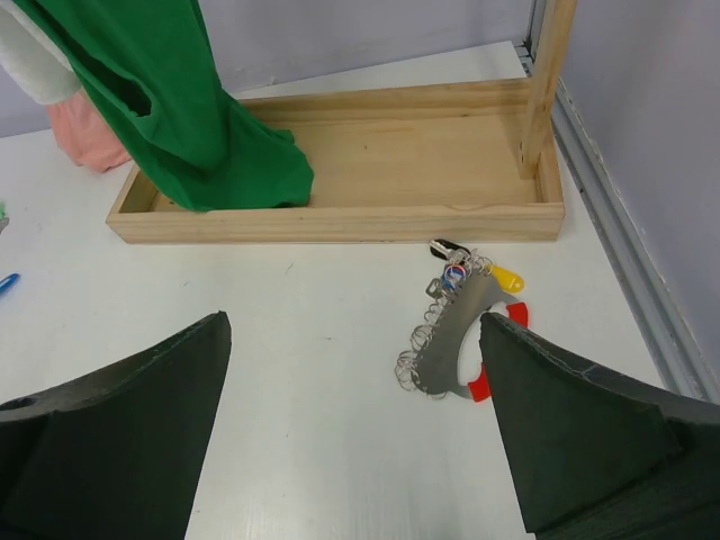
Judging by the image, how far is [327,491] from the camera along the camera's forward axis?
402 millimetres

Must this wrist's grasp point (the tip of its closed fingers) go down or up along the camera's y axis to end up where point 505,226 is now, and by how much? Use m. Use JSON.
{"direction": "up", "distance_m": 0.066}

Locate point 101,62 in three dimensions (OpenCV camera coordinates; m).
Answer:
(-0.224, -0.182, 0.377)

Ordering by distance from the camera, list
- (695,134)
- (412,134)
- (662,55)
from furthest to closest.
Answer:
(412,134)
(662,55)
(695,134)

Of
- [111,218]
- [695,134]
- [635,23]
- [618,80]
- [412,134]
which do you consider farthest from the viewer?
[412,134]

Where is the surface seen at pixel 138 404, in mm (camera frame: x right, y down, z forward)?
(-44, 27, 88)

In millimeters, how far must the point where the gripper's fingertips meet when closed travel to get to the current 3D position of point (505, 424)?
57

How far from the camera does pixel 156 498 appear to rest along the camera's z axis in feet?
0.32

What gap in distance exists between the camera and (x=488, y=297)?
470 mm

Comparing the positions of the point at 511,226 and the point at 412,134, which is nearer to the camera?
the point at 511,226

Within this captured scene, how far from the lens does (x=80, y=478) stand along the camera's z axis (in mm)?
70

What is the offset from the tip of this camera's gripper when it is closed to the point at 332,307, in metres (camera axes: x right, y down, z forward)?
(-0.030, 0.025, 0.354)

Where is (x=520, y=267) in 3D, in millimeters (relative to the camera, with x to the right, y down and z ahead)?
(179, -5, 489)

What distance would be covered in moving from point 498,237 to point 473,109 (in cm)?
21.8

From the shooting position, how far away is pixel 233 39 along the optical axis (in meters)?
0.71

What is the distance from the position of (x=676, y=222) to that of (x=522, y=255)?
15.3 centimetres

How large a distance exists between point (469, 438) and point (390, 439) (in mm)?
73

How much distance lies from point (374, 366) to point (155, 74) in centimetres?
37.0

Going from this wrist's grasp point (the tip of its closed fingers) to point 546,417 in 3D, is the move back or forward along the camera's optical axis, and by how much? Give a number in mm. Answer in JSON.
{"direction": "back", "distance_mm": 51}

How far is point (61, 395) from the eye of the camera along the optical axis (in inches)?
3.12

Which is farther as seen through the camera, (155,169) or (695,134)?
(155,169)

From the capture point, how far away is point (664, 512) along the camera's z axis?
0.211 feet

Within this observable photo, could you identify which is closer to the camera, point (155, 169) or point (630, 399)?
point (630, 399)

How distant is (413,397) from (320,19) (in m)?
0.59

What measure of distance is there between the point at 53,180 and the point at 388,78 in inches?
22.72

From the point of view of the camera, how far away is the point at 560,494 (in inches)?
3.60

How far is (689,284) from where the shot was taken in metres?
0.44
